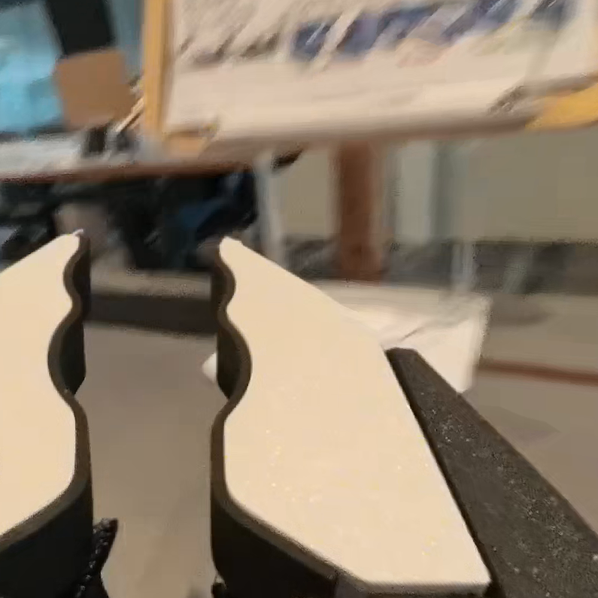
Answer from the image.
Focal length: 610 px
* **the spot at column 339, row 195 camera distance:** 262.2 centimeters.
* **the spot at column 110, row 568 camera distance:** 24.3 centimeters.
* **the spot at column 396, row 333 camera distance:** 47.9 centimeters.
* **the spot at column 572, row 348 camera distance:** 47.1 centimeters.
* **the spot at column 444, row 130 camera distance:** 41.0 centimeters.
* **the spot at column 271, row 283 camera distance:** 11.0 centimeters.
